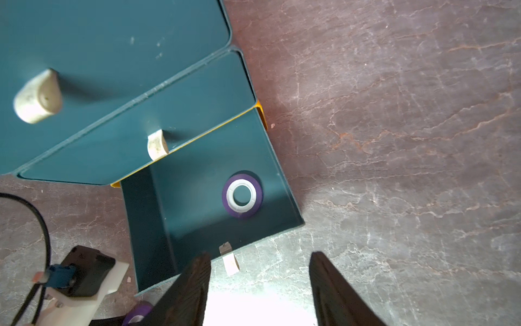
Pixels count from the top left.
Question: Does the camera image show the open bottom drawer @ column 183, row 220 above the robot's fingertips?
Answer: Yes.

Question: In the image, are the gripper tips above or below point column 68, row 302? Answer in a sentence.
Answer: In the image, the gripper tips are above point column 68, row 302.

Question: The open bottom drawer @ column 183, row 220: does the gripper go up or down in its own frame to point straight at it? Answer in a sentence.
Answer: The gripper should go down.

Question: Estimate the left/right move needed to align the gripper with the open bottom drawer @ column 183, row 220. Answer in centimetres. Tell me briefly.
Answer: Looks like 10.5 centimeters to the left.

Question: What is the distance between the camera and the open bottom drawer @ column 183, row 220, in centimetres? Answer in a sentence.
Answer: That's 25.6 centimeters.

